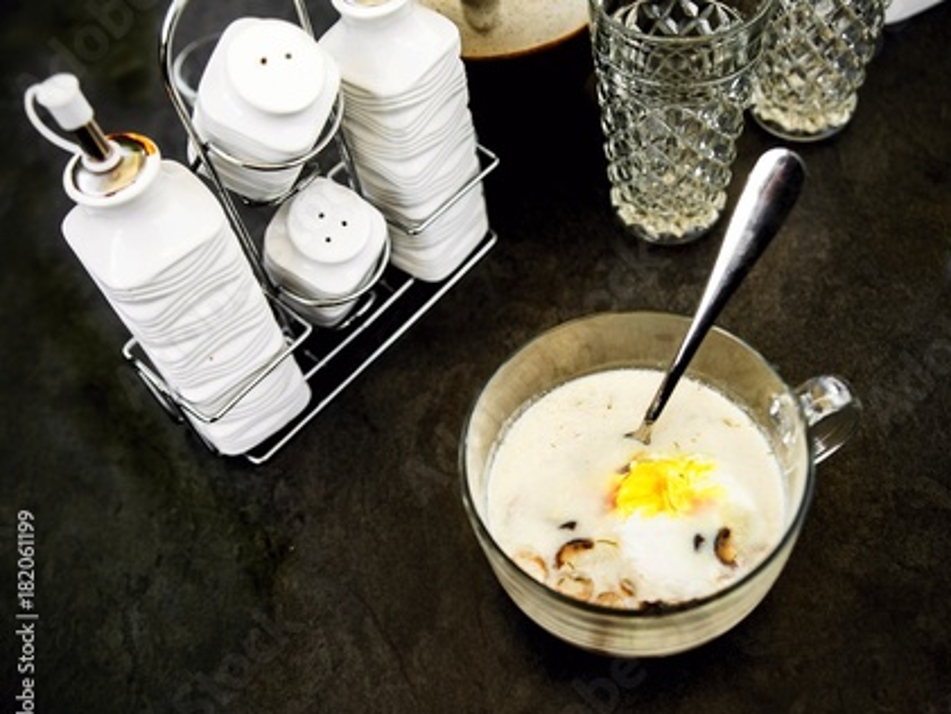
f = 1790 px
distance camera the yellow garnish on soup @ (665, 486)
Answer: 605mm
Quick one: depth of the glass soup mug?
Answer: 635mm
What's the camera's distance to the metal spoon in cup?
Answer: 609mm
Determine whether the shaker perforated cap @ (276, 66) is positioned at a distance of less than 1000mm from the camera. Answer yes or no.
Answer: yes
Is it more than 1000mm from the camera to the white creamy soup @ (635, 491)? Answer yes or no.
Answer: no
